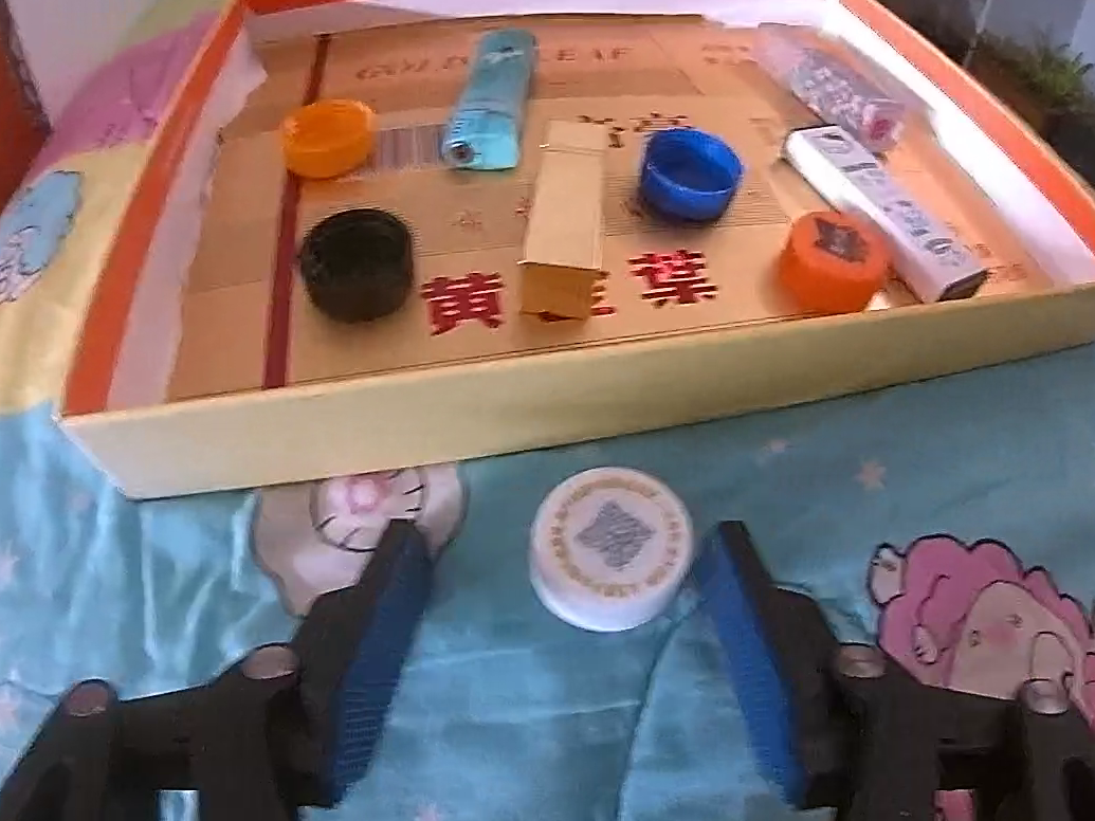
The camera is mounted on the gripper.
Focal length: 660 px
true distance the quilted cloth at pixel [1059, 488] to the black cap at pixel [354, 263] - 195 mm
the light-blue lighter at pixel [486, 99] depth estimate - 196 mm
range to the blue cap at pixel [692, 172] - 192 mm
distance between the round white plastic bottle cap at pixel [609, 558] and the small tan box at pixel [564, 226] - 80 mm
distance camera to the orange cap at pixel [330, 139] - 183 mm
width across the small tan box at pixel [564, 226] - 18 mm
